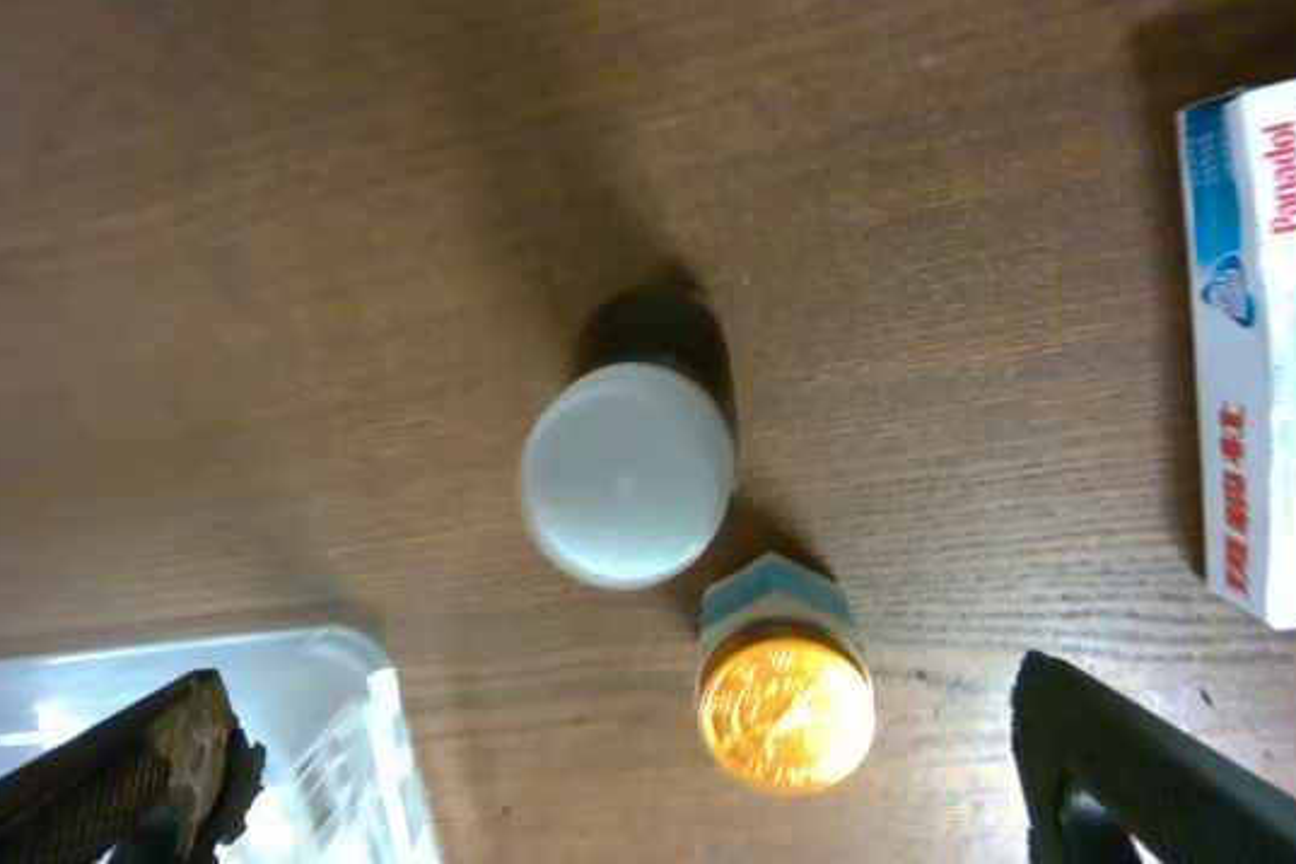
longest side of the gold-capped bottle located at x=785, y=696: 58 millimeters
the gold-capped bottle located at x=785, y=696 vs the white-capped dark bottle located at x=631, y=469 closest: the white-capped dark bottle
object width the gold-capped bottle located at x=785, y=696: 38 millimeters
the white Panadol box depth value: 169 millimeters
